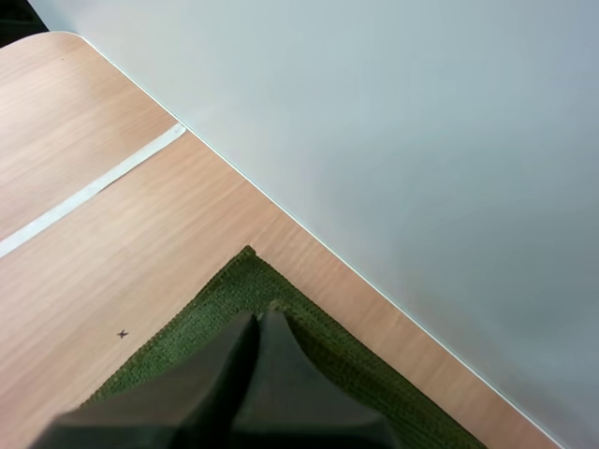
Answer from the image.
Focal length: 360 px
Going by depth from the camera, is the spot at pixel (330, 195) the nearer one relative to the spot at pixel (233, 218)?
Yes

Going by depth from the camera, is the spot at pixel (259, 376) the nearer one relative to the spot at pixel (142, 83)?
Yes

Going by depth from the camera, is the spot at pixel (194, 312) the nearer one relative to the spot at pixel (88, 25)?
Yes

